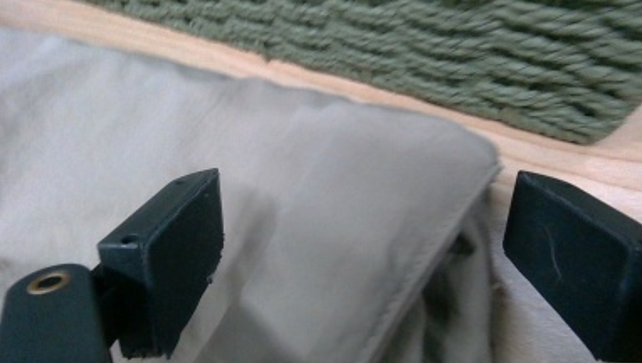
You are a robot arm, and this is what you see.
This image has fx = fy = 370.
Prompt: Can you measure pixel (377,46) to pixel (619,147)? Measure in centimetres. Leave out the unit.
Response: 8.9

Prompt: Does the gap between the lens and pixel (444,136) exceed 4cm? Return a boolean.
Response: true

Prompt: Given pixel (619,147) and pixel (605,328), return the one closer to the camera.
Response: pixel (605,328)

